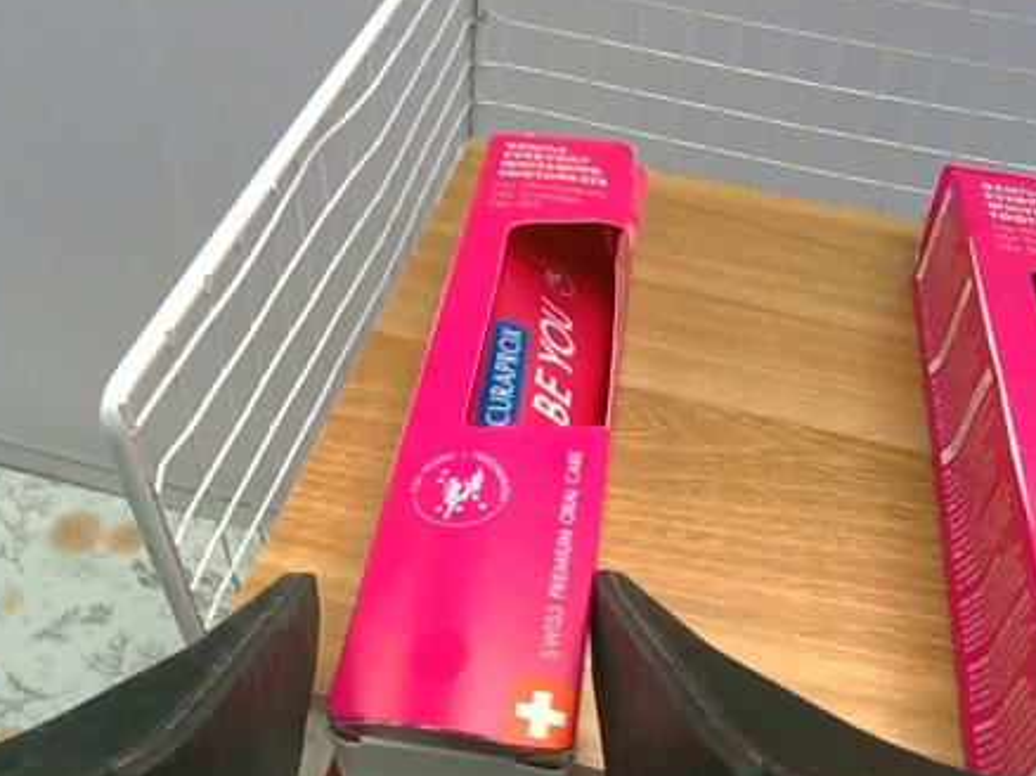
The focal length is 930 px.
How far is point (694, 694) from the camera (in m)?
0.093
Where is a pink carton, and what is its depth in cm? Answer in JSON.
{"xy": [455, 687], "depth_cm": 12.6}
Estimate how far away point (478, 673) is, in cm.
12.7
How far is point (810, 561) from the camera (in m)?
0.189
